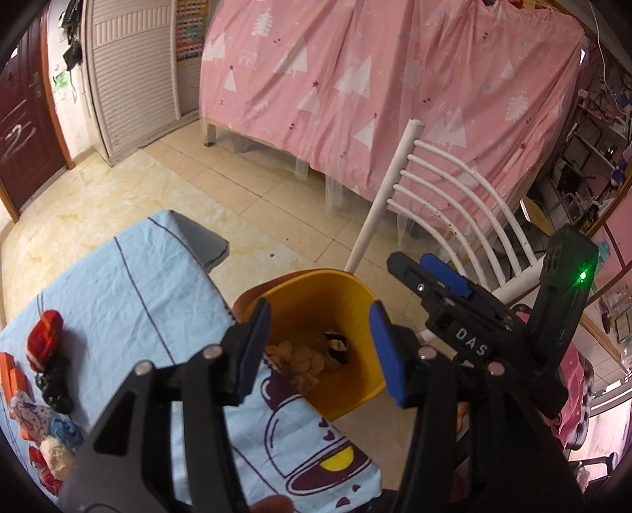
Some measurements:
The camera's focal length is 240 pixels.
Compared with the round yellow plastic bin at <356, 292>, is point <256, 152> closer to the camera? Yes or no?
no
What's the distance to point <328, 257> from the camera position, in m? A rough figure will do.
about 1.24 m
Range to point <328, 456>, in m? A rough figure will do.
about 0.15 m
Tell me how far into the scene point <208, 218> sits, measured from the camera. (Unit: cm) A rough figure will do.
about 125 cm
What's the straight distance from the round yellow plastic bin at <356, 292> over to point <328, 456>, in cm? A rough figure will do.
about 29 cm
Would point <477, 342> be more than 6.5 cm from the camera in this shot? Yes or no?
yes
